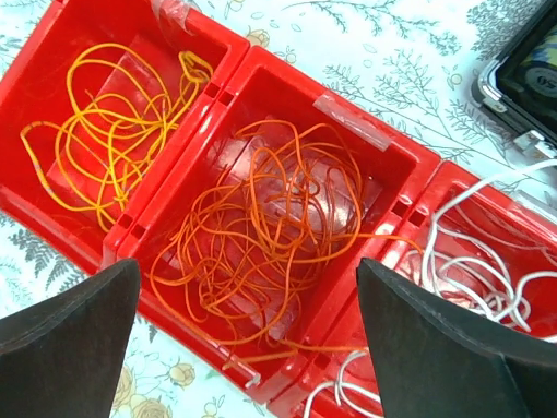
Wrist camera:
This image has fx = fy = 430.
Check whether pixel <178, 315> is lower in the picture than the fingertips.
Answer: Yes.
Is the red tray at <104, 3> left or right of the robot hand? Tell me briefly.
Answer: From the hand's current position, the red tray at <104, 3> is to the left.
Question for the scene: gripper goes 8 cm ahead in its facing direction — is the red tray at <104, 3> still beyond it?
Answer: yes
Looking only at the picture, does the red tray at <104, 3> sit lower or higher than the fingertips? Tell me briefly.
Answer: The red tray at <104, 3> is higher in the picture.
